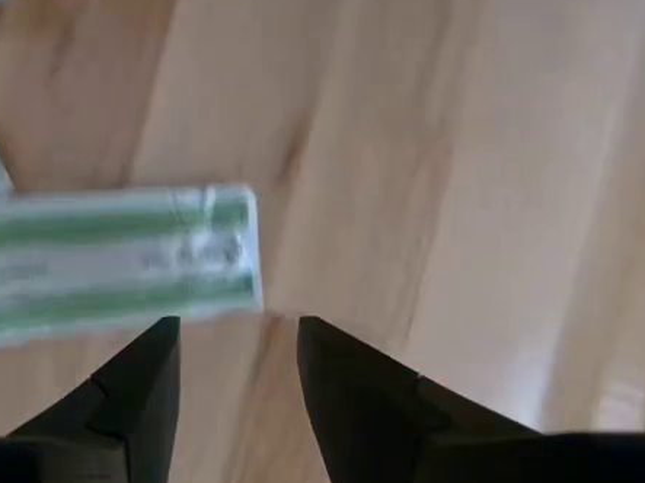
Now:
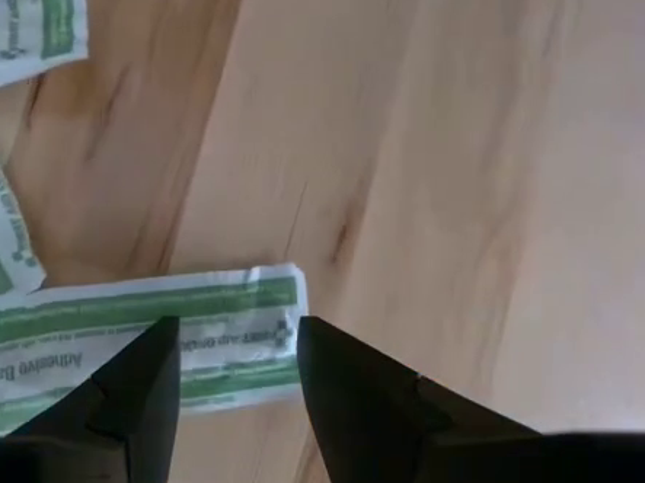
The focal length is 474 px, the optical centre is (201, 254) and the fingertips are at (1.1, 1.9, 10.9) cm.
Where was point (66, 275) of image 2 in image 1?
[31, 183]
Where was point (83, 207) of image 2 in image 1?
[48, 122]
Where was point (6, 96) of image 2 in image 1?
out of view
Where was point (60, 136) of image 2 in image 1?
[24, 51]
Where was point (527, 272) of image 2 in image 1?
[454, 187]
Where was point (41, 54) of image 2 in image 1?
out of view
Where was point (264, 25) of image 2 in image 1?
out of view
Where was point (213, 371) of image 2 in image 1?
[169, 282]
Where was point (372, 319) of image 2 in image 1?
[316, 229]
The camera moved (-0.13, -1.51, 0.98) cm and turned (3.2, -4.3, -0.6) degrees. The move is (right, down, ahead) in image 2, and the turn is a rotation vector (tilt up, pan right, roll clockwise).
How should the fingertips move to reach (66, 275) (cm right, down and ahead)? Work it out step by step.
Match in image 1: (31, 183)
Lens distortion: small
Without the rotation = (31, 183) rotated by (-3.2, 4.3, 0.6) degrees = (72, 210)
Disparity in y = 210 - 275 = -65 px
Pixels from centre = 210 - 254 = -44 px
Depth = (focal length × move down - pixels from centre × move ahead) / disparity = (474 × (-1.51) - (-44) × 0.98) / (-65) = (-715.74 - (-43.12)) / (-65) = -672.62 / (-65) = 10.3 cm
Right of the camera = (x - centre x) × depth / focal length = (66 - 201) × 10.3 / 474 = -2.9 cm
Down from the camera = (y - centre y) × depth / focal length = (275 - 254) × 10.3 / 474 = 0.5 cm
Offset = (right, down, depth) - fingertips = (-2.9, 0.5, 10.3) - (1.1, 1.9, 10.9) = (-4.0, -1.4, -0.6) cm
Is that point where the fingertips would close? maybe
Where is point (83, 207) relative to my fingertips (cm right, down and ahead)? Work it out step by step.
Match in image 1: (48, 122)
Lens distortion: small
Without the rotation = (48, 122) rotated by (-3.2, 4.3, 0.6) degrees = (89, 151)
Disparity in y = 151 - 207 = -56 px
Pixels from centre = 151 - 254 = -103 px
Depth = (focal length × move down - pixels from centre × move ahead) / disparity = (474 × (-1.51) - (-103) × 0.98) / (-56) = (-715.74 - (-100.94)) / (-56) = -614.8 / (-56) = 11.0 cm
Right of the camera = (x - centre x) × depth / focal length = (83 - 201) × 11.0 / 474 = -2.7 cm
Down from the camera = (y - centre y) × depth / focal length = (207 - 254) × 11.0 / 474 = -1.1 cm
Offset = (right, down, depth) - fingertips = (-2.7, -1.1, 11.0) - (1.1, 1.9, 10.9) = (-3.8, -3.0, 0.1) cm
Is that point where the fingertips would close? no
